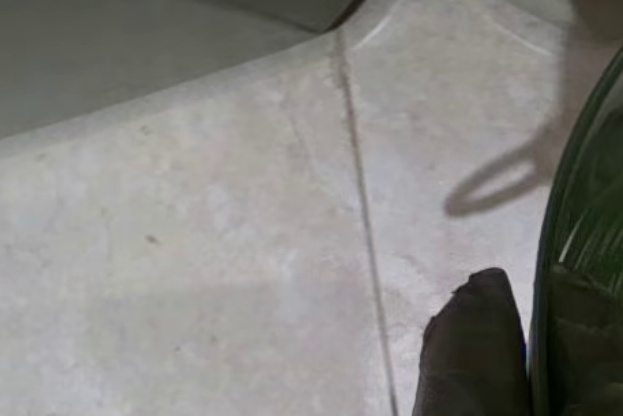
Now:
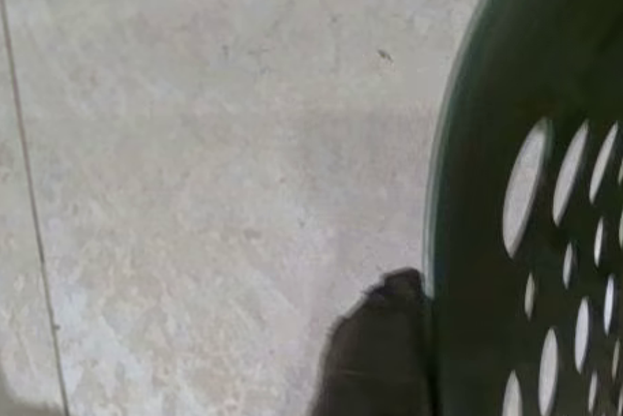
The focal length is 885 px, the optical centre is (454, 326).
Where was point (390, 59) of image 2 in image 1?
[161, 242]
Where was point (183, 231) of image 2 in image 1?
out of view
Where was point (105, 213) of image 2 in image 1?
out of view
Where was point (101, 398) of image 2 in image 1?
out of view
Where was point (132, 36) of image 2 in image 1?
out of view
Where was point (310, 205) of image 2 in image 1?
[105, 384]
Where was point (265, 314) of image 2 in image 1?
out of view
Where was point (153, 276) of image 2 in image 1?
out of view
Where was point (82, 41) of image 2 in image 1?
out of view
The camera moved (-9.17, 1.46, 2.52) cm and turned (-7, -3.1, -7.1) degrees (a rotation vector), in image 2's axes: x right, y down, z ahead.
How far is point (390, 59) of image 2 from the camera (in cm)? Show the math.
Match in image 1: (161, 242)
Lens distortion: small
Corrected for the turn = (161, 242) rotated by (7, 3.1, 7.1) degrees = (227, 100)
Parallax in x = 227 - 390 = -163 px
Pixels from centre = 227 - 454 = -227 px
Depth = (focal length * move right - pixels from centre * move ahead) / parallax = (885 * (-9.17) - (-227) * 2.52) / (-163) = (-8115.45 - (-572.04)) / (-163) = -7543.41 / (-163) = 46.3 cm
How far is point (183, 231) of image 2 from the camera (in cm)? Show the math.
Match in image 1: out of view, so can't triangulate
Depth by eye: about 51.0 cm
